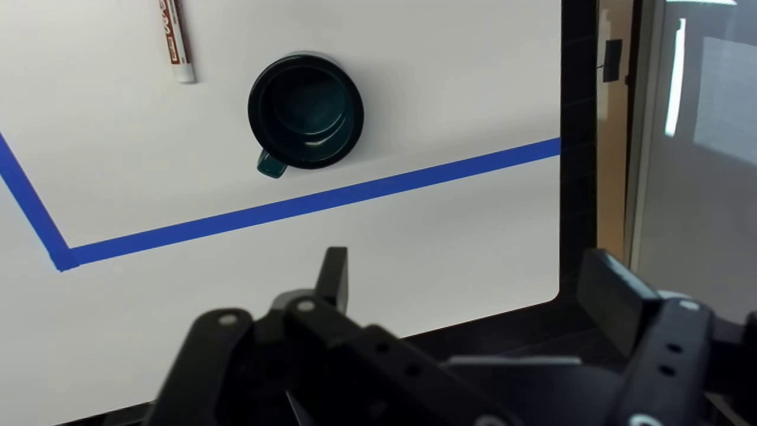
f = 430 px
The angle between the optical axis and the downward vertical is 28°.
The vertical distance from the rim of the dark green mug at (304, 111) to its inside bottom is 8.1 centimeters.
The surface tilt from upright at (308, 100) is 90°.
